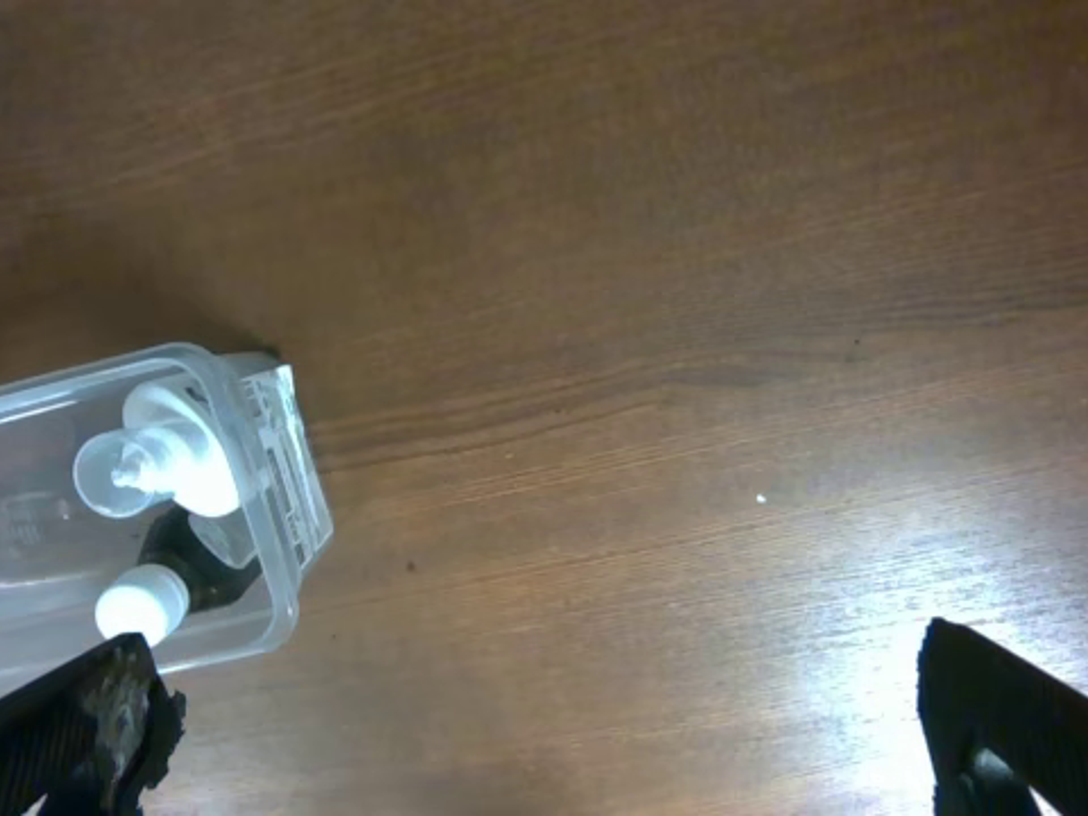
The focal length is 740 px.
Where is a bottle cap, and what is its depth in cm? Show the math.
Location: (141, 604)
Opposite edges: (118, 581), (167, 635)
Span in the image = √((167 - 118)² + (635 - 581)²) = 73 px
Real span ≈ 2.9 cm
Distance from the camera = focal length × real span / span in the image = 740 × 2.9 / 73 = 29.4 cm
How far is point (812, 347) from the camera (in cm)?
36.5
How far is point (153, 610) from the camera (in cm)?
28.8
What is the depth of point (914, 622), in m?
0.383
